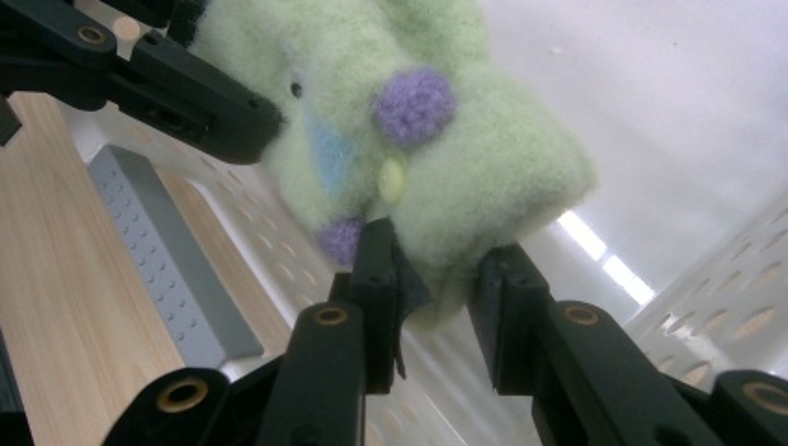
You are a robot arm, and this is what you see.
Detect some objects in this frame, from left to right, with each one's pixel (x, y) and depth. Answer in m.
gray studded plastic block: [203, 322]; 0.093 m
white plastic basket: [681, 106]; 0.153 m

